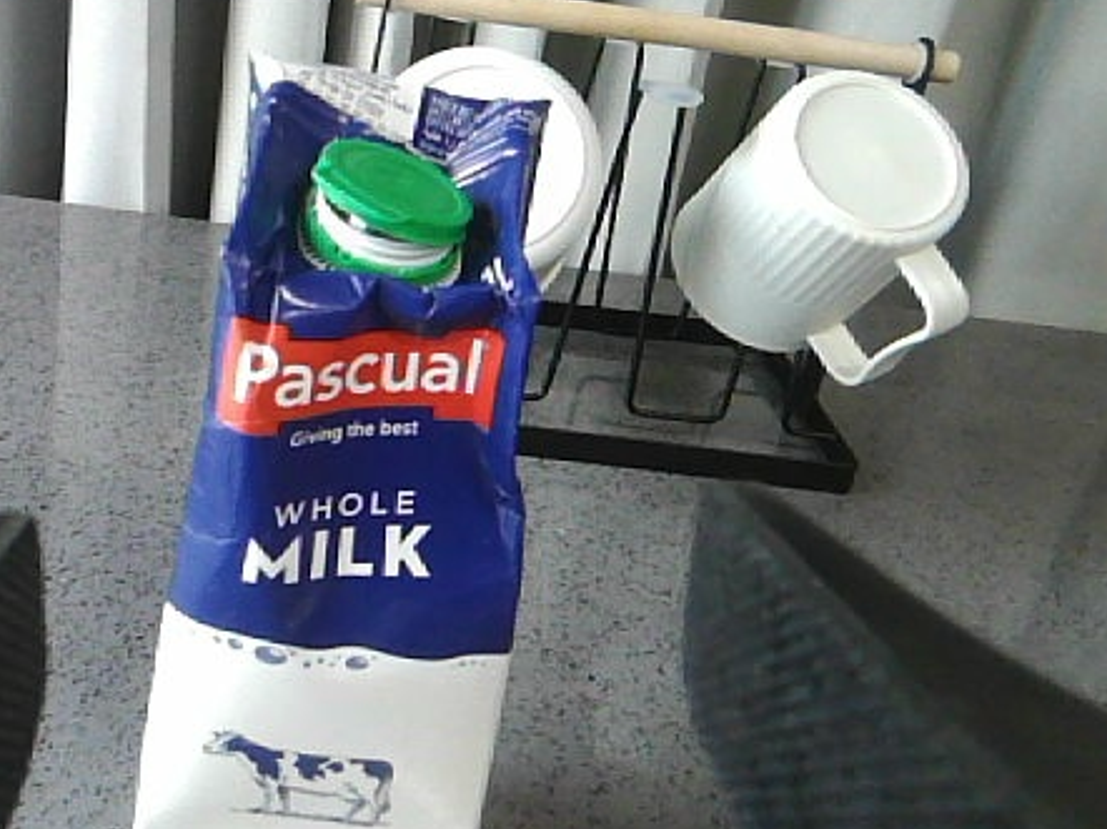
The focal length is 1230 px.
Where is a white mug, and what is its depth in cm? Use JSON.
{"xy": [830, 204], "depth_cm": 43.8}
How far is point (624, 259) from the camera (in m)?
0.66
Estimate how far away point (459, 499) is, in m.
0.23
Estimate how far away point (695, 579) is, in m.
0.12
